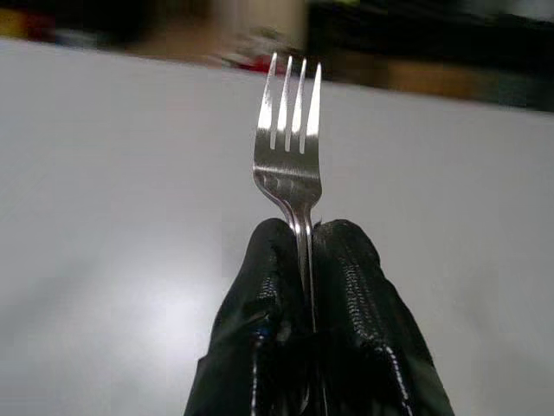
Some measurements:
depth from camera for the surface at column 145, row 301
[mm]
234
Measure the surface at column 290, row 208 to the surface at column 140, row 303, straight line. [mm]
167
Need to know the nearer one: the surface at column 154, row 298 or the surface at column 118, row 357.
surface at column 118, row 357
